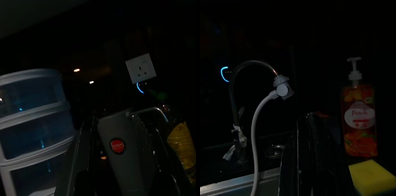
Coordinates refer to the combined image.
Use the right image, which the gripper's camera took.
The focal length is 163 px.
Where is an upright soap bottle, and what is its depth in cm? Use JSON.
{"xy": [359, 118], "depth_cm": 43.3}
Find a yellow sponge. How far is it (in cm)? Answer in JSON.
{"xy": [372, 175], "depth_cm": 33.2}
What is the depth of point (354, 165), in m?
0.37
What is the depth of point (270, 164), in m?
0.49
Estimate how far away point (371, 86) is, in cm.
42.2
